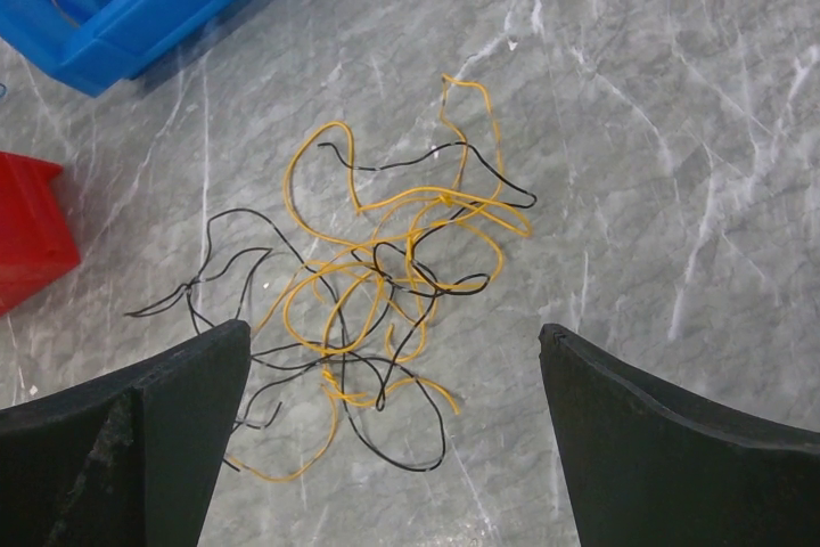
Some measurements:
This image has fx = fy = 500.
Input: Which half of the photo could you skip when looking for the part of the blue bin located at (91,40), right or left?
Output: right
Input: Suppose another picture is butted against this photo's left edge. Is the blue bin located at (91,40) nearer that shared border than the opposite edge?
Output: yes
